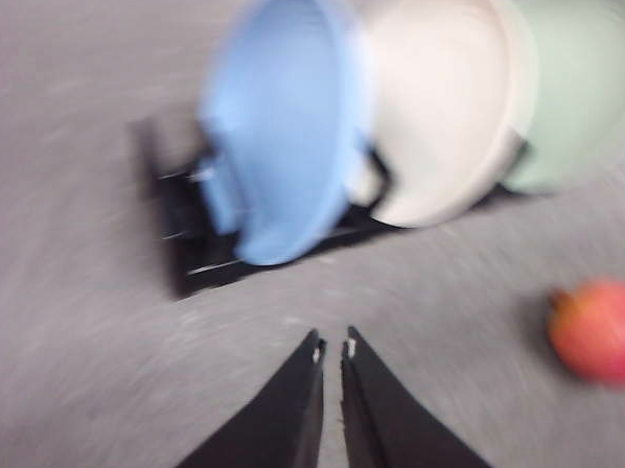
The z-distance from the camera to the surface at (373,266) is 16.6 inches.
The surface at (499,225) sits 18.7 inches from the camera.
The distance from the camera to the surface at (35,49) exceeds that to the surface at (246,93) by 4.6 inches.
From where the picture was taken, the surface at (202,179) is about 16.5 inches away.
The 3D distance between the surface at (373,266) and the surface at (499,225) comes to 5.9 inches.
